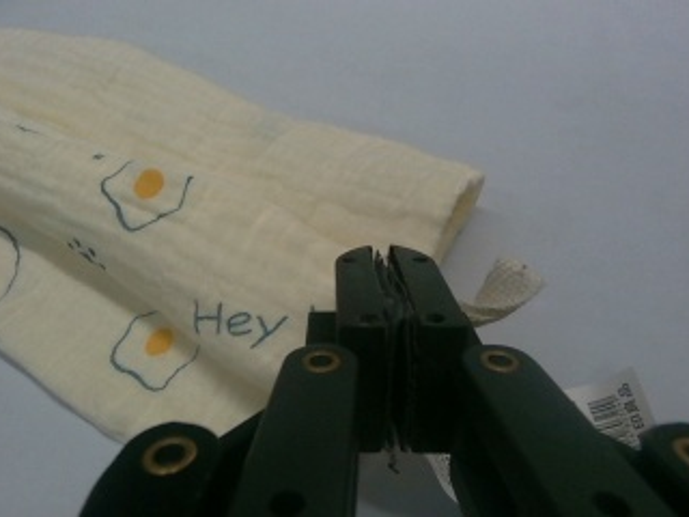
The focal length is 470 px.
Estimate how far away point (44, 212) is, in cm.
16.4
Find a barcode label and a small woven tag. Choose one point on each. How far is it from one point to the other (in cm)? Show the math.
Barcode label: pixel (612, 406), depth ≈ 12.5 cm
Small woven tag: pixel (507, 287), depth ≈ 14.0 cm
Difference across the image ≈ 3.9 cm
Depth difference = 14.0 - 12.5 = 1.5 cm
Straight-line distance = sqrt(difference across the image^2 + depth difference^2) = sqrt(3.9^2 + 1.5^2) = 4.2 cm
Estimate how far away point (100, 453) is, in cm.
13.8
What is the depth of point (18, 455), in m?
0.140
